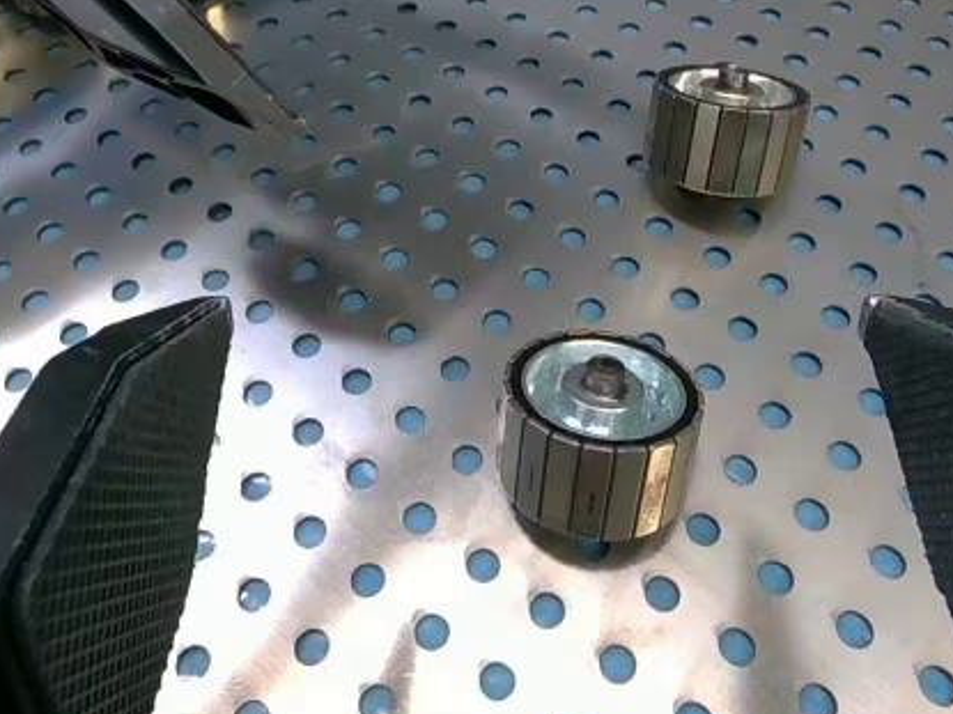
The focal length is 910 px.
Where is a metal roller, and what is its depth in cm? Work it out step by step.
Pixel: (724, 129)
Edge pixels: (651, 114), (797, 147)
Size in the image = √((797 - 651)² + (147 - 114)²) = 150 px
Actual size ≈ 3.3 cm
Depth = focal length · actual size / size in the image = 910 · 3.3 / 150 = 20.0 cm
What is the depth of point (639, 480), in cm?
15.0
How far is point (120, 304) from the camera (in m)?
0.21
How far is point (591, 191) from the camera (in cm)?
22.5
